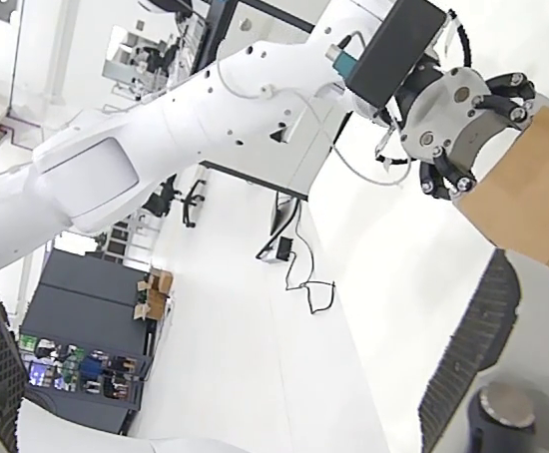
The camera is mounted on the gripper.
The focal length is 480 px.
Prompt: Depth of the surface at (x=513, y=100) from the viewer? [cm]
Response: 36 cm

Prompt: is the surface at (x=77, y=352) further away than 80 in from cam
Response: Yes

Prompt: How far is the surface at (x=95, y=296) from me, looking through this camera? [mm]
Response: 4548 mm

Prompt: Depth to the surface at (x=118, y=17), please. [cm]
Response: 592 cm

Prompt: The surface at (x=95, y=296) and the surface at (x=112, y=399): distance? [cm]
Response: 102 cm

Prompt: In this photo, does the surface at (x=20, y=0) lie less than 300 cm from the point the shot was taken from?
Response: No

